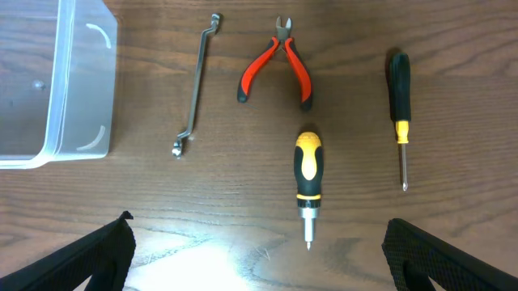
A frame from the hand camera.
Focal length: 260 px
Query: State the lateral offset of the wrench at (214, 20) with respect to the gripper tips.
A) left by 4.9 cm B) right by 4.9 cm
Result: A
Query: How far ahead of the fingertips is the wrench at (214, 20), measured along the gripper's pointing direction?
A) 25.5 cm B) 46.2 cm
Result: A
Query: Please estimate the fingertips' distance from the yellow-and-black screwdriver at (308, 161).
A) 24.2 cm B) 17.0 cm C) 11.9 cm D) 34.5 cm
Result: B
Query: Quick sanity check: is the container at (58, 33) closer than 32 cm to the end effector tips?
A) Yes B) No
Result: A
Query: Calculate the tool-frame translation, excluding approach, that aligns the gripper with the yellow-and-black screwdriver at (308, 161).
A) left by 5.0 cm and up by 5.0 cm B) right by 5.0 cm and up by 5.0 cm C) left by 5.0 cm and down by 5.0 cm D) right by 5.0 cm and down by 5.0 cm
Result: D
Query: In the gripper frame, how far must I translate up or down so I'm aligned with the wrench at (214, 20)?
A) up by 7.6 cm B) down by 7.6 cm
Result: A
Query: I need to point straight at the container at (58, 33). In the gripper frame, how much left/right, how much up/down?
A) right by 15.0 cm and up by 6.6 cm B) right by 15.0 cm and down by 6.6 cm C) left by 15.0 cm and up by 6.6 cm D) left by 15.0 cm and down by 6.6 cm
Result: C
